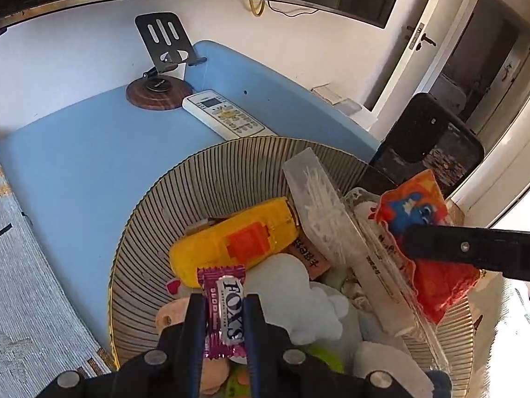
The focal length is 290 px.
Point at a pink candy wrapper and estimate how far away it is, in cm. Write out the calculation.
Pixel: (221, 285)
Endpoints: (221, 267), (225, 357)
Apparent size = sqrt((225 - 221)^2 + (357 - 267)^2) = 90 px
Physical size ≈ 3.8 cm
Distance = focal length * physical size / apparent size = 290 * 3.8 / 90 = 12.2 cm
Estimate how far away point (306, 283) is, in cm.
14.8
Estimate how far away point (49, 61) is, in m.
0.26
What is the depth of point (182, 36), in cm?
32.3
